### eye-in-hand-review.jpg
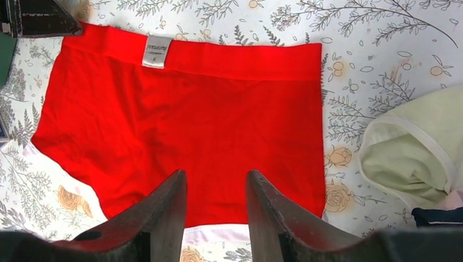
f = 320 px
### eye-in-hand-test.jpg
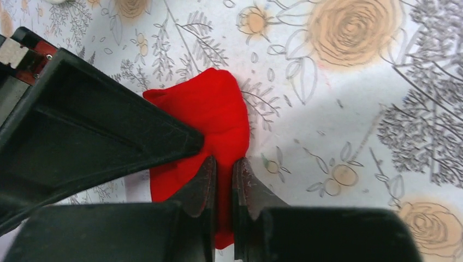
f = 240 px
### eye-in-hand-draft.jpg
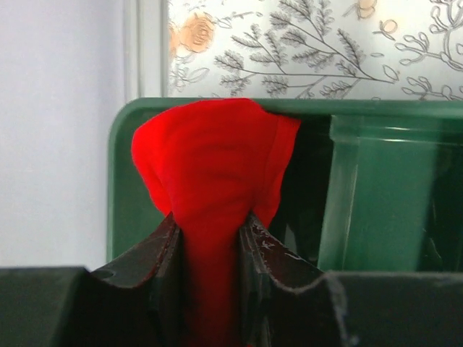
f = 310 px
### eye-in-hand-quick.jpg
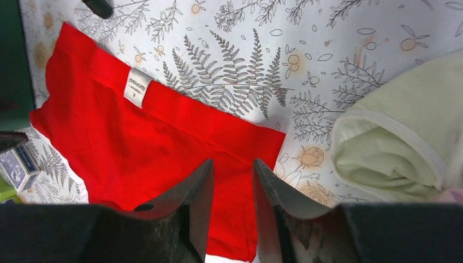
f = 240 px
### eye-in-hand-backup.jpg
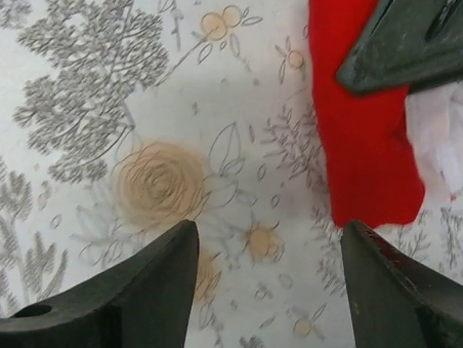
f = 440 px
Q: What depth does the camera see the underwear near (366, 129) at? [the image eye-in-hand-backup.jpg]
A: The camera is 17 cm from the underwear near (366, 129).
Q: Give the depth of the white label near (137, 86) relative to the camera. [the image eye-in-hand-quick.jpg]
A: It's about 26 cm away.
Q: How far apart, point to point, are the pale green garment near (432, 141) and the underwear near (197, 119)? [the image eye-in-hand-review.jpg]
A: Best guess: 22 cm.
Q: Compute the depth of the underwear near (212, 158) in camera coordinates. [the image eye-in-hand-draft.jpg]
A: About 12 cm.
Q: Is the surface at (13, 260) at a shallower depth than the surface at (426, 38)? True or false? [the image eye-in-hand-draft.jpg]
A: false
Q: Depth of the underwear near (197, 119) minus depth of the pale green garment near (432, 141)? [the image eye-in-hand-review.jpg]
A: The gap is 8 cm.
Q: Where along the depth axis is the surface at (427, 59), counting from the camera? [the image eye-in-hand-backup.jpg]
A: The camera is 15 cm from the surface at (427, 59).
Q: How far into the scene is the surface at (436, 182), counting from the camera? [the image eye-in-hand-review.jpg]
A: 26 cm, roughly.
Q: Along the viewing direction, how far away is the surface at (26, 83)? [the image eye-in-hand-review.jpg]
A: It's about 43 cm away.
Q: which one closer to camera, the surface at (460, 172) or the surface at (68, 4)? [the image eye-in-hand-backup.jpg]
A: Going with the surface at (68, 4).
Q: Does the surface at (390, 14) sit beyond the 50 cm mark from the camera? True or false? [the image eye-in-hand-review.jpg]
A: false
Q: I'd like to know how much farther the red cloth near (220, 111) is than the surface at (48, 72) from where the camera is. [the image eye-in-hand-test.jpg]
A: 5 cm, approximately.
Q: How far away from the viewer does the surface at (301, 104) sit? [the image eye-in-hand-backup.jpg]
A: About 22 cm.
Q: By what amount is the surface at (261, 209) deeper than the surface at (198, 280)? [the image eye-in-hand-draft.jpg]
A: It's 2 cm deeper.
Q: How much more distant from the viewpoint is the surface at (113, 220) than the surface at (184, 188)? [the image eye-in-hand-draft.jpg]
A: Around 6 cm, I think.
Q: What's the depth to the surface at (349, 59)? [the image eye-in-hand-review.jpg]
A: 30 cm from the camera.
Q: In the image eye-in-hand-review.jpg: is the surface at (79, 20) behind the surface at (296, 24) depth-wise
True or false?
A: true
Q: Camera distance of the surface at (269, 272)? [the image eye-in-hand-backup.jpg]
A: Maybe 21 cm.
